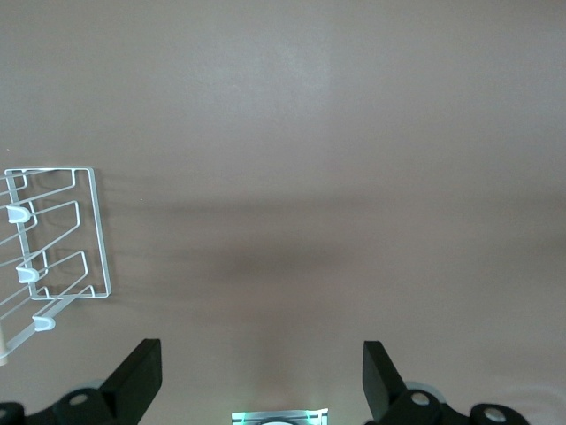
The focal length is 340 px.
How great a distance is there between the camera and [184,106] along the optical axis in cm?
54.4

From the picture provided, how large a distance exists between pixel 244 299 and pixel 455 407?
1.694 ft

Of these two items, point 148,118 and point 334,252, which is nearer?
point 148,118

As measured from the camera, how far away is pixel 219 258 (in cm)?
61.4

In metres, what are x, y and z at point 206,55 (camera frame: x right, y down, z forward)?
(-0.122, -0.248, 0.526)

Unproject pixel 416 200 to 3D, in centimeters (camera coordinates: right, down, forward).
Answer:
(22.9, -2.8, 60.2)

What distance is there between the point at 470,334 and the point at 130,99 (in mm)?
758

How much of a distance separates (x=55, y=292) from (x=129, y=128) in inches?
12.96

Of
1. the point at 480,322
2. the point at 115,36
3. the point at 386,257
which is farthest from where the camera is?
the point at 480,322

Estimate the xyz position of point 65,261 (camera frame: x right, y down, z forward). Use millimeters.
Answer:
(-389, 80, 599)

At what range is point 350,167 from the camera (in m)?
0.582

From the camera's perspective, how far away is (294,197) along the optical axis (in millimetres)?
591

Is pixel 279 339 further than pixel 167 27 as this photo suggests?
Yes

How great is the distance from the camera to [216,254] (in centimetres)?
61.1

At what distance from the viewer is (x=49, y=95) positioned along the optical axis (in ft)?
1.740

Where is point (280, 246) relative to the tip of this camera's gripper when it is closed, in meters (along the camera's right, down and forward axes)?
(0.001, -0.008, 0.449)

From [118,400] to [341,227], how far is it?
0.520m

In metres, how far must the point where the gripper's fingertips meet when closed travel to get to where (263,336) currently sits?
0.524

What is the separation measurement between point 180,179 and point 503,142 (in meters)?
0.553

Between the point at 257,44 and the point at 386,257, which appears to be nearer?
the point at 257,44

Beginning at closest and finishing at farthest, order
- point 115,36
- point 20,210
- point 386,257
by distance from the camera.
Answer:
point 20,210 → point 115,36 → point 386,257

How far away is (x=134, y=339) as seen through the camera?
648 mm

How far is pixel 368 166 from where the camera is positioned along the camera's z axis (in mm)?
583

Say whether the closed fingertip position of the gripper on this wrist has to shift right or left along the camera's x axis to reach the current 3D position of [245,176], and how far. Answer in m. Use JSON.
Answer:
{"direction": "left", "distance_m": 0.057}

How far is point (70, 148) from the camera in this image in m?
0.552

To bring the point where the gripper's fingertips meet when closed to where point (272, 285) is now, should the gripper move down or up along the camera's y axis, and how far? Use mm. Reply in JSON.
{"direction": "down", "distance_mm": 65}

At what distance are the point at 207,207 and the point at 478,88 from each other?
0.491m
